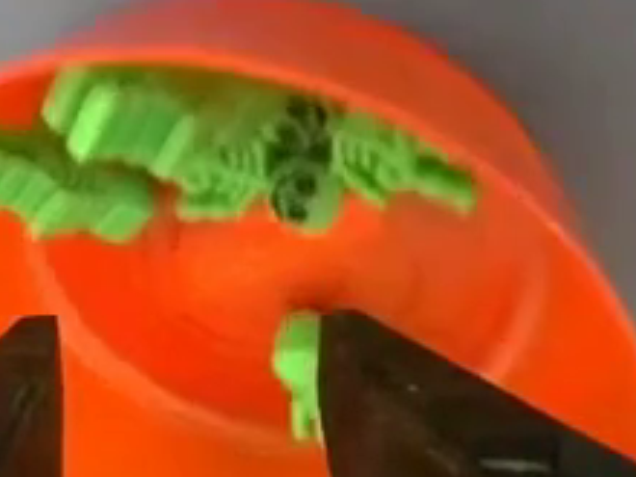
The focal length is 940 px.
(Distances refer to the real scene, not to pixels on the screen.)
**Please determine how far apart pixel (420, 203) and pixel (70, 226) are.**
About 57 mm apart.

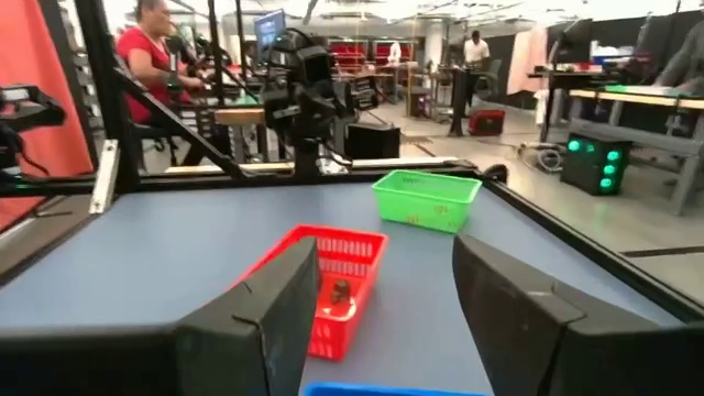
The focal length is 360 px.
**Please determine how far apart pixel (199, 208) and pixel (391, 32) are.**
About 4409 mm apart.

